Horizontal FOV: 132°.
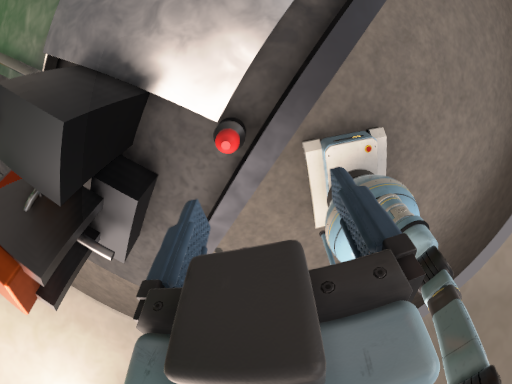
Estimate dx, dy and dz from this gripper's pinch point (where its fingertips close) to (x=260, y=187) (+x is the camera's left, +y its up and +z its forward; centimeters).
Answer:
(-2.4, 3.7, 137.1)

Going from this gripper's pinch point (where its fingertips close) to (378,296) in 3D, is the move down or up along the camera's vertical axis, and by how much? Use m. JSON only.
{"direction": "down", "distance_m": 0.025}

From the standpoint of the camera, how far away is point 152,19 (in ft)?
0.972

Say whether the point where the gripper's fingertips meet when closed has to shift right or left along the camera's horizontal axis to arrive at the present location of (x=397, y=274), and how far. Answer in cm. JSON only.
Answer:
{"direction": "right", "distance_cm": 3.7}

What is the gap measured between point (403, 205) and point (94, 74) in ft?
3.496

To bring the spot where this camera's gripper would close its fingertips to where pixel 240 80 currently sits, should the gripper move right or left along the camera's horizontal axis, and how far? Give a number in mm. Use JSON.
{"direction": "left", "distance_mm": 37}

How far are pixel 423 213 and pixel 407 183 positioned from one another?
0.473 metres

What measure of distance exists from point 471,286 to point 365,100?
4204mm

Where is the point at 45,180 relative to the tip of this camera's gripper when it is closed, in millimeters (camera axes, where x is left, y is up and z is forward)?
(315, 23, 62)

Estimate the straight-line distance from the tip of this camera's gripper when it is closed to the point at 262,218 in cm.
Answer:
152.4

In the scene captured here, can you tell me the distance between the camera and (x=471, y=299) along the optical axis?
7.544 feet

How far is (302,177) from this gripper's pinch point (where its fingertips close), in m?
1.370

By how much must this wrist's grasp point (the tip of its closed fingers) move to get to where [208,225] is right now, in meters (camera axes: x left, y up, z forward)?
(0.043, -0.020, 0.006)

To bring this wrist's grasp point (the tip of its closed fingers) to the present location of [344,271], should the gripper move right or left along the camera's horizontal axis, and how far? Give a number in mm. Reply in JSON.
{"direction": "right", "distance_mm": 21}

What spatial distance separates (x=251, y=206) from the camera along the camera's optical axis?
5.287 feet

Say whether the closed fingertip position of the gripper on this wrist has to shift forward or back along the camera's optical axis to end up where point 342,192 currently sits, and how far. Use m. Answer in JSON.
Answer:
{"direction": "back", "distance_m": 0.039}

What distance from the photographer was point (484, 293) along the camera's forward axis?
6.893ft

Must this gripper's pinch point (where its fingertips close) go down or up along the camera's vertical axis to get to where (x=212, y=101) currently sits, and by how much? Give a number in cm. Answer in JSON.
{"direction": "up", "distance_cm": 18.6}

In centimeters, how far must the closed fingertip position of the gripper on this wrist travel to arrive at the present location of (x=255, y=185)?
29.8

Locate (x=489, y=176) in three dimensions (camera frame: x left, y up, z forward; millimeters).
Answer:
(-2548, 169, 1446)
